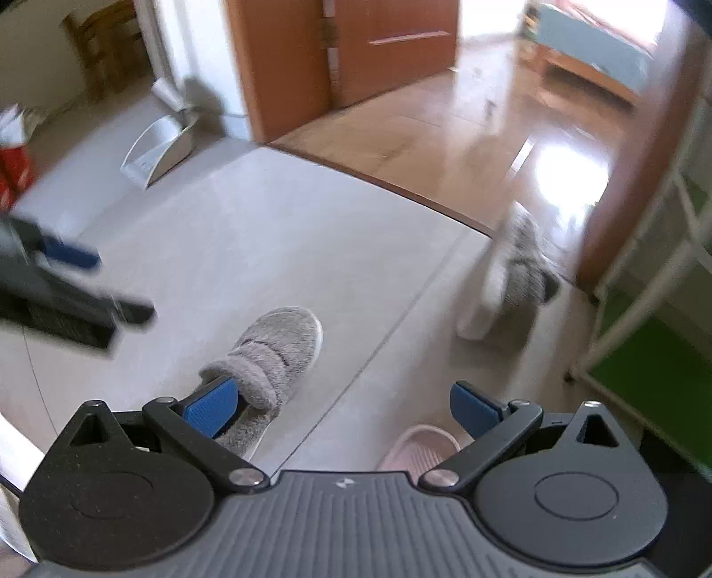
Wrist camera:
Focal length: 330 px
[request] The surface at (448, 358) is how far from the camera?
[reply] 17.1 in
[request] please estimate depth for the surface at (410, 549)
[reply] 1.5 in
[request] Which object lies further away from the lens, the surface at (126, 244) or the surface at (500, 46)?
[reply] The surface at (500, 46)
[request] What distance is the surface at (312, 28) from the camera at?
[reply] 24.6 in
[request] How far does the surface at (522, 198) lie from the point of view of this shot?
[reply] 24.4 in
[request] Work out how far the surface at (282, 453) is from the camera's viewpoint.
[reply] 14.8 in
[request] In the actual world, the surface at (126, 244) is how far from the surface at (410, 549)?
[reply] 30.4 in
